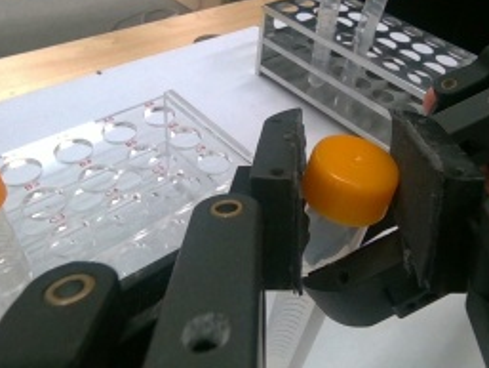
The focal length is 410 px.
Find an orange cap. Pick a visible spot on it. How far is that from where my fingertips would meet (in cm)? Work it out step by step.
Where the fingertips would meet: pixel (339, 166), depth: about 11.4 cm
Orange cap: pixel (351, 180), depth: about 9.4 cm
Forward = object depth - fingertip depth = 9.4 - 11.4 = -2.0 cm
Right of the fingertips: about 0.1 cm
Down from the fingertips: about 0.2 cm
Distance = sqrt(forward^2 + right^2 + down^2) = sqrt((-2.0)^2 + 0.1^2 + 0.2^2) = 2.0 cm
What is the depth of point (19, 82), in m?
0.38
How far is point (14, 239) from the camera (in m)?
0.14
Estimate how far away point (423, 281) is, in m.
0.10
